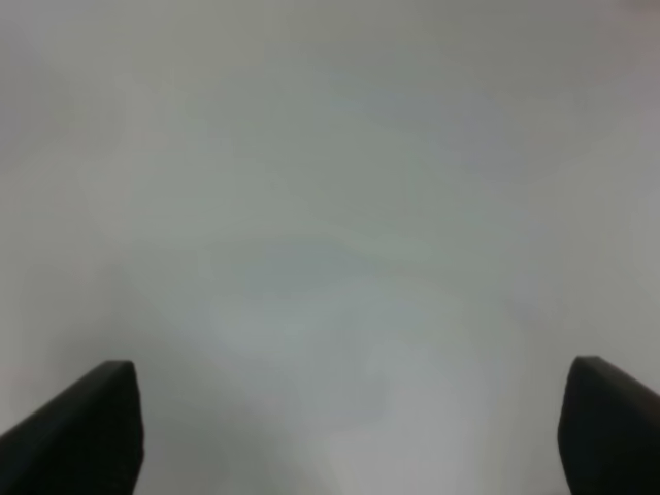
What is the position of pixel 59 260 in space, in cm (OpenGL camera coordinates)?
(-9.9, -0.6, -23.2)

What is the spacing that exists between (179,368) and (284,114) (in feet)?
0.35

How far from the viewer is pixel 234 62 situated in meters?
0.21

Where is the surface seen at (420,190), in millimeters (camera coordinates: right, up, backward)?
(33, 19, -227)

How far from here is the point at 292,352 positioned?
0.796ft

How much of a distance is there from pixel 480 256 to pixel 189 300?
0.361 ft

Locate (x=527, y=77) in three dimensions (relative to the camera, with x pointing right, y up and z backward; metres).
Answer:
(0.068, 0.057, -0.217)

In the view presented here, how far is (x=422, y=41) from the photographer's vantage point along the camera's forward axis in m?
0.21

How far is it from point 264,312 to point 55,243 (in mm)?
80

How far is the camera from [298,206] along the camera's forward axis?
0.23 metres

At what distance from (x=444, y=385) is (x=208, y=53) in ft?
0.50

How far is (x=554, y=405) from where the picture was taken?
0.25 m

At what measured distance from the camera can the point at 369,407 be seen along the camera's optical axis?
24.9 centimetres

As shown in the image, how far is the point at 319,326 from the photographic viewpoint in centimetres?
24.0

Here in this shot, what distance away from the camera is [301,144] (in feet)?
0.73

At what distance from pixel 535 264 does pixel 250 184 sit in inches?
4.31

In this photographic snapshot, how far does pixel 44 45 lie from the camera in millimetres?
213

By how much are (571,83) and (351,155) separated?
0.08 meters
